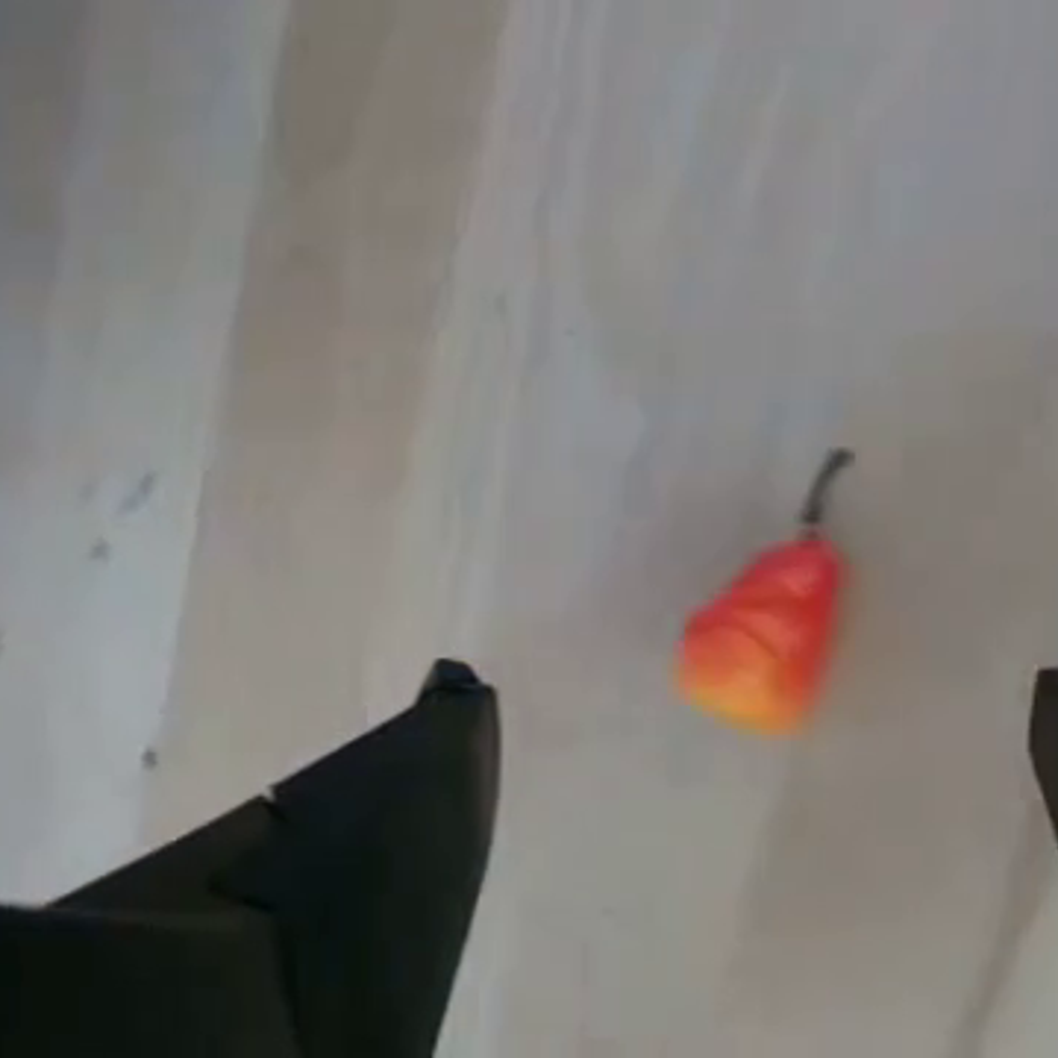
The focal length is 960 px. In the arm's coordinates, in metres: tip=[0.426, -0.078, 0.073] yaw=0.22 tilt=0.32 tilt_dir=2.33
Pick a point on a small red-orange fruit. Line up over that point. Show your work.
Small red-orange fruit: at (762, 636)
Spot straight below the gripper: (787, 628)
Error right in the picture ~ -0.003 m
Error up in the picture ~ -0.001 m
Picture right, in the arm's axes = (cos(yaw), sin(yaw)) = (cos(0.22), sin(0.22)) = (0.976, 0.218)
Picture up, in the arm's axes = (-sin(yaw), cos(yaw)) = (-0.218, 0.976)
Move = error right * picture right + error up * picture up = -0.003 * (0.976, 0.218) + (-0.001) * (-0.218, 0.976) = (-0.003, -0.002) m
Target = tip + move = (0.426, -0.078) + (-0.003, -0.002) = (0.423, -0.080) m
Length of the move = sqrt((-0.003)**2 + (-0.002)**2) = 0.004 m
Lined up before moving (within 0.02 m)? 0.004 < 0.02, so yes
